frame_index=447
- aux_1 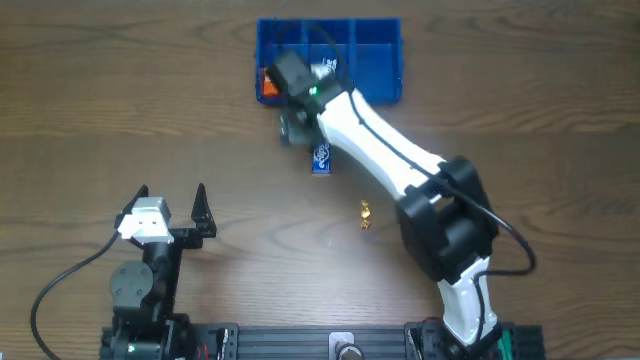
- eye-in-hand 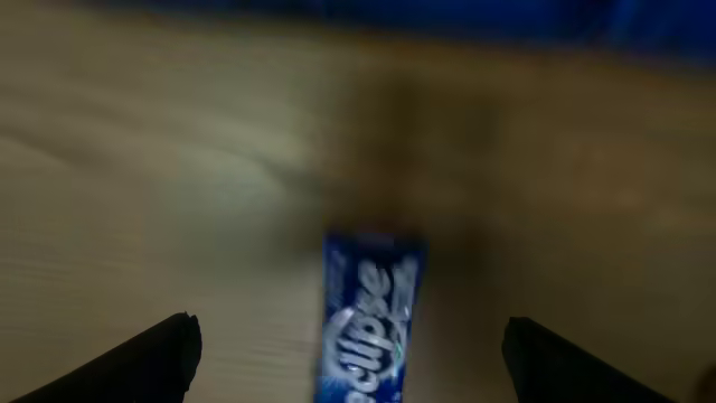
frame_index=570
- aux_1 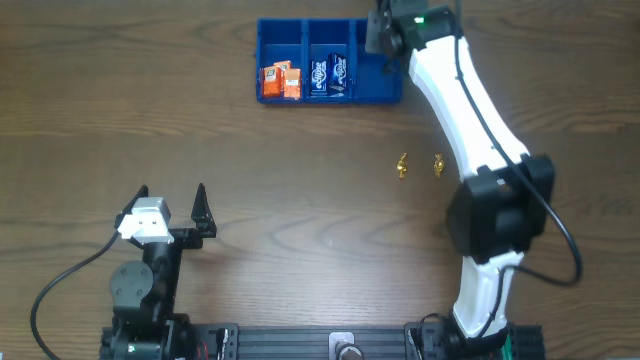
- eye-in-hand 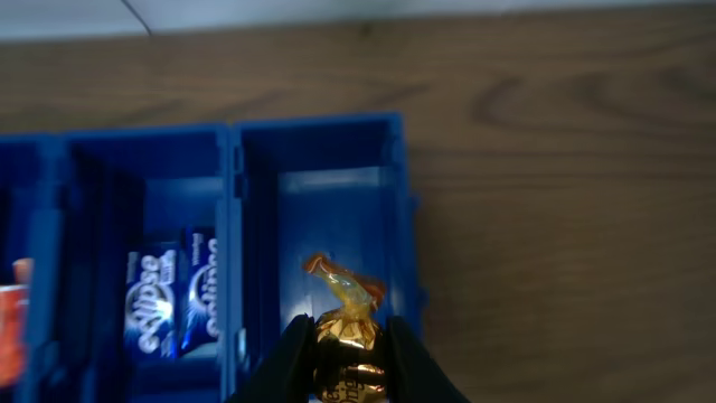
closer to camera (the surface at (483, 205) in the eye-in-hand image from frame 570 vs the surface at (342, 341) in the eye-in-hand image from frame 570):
The surface at (342, 341) in the eye-in-hand image from frame 570
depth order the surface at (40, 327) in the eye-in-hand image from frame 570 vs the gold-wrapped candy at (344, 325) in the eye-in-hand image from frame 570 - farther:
The surface at (40, 327) in the eye-in-hand image from frame 570
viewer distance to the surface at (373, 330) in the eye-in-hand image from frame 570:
8.5 centimetres
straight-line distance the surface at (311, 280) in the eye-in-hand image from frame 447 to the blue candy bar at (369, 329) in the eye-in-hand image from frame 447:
3.9 centimetres
